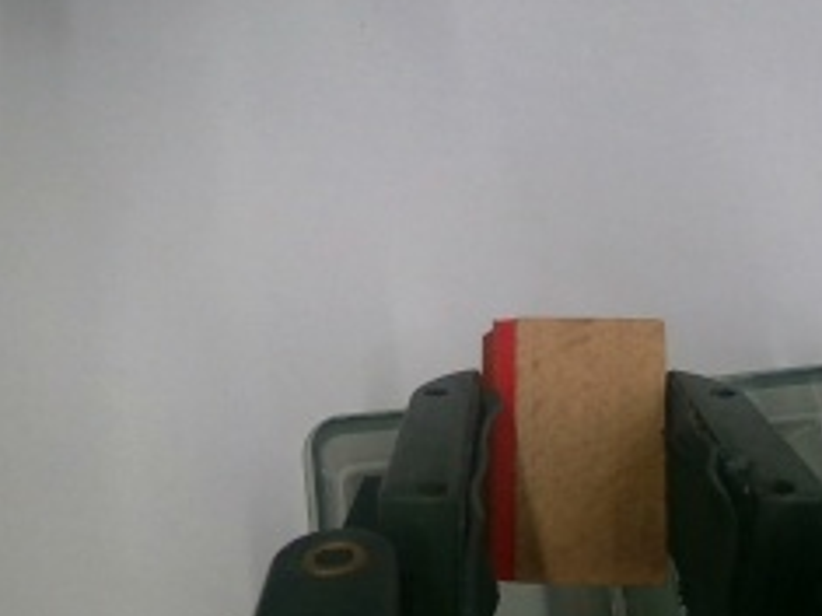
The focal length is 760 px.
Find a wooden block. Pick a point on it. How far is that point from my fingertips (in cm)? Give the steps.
Where the fingertips would meet: at (569, 429), depth ≈ 11.2 cm
Wooden block: at (575, 372), depth ≈ 8.7 cm
Forward = object depth - fingertip depth = 8.7 - 11.2 = -2.5 cm
Right of the fingertips ≈ -0.1 cm
Down from the fingertips ≈ -0.8 cm
Distance = √(forward² + right² + down²) = √((-2.5)² + (-0.1)² + (-0.8)²) = 2.6 cm
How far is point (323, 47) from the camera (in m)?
0.21
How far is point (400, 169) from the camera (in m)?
0.20
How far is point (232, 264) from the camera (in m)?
0.19
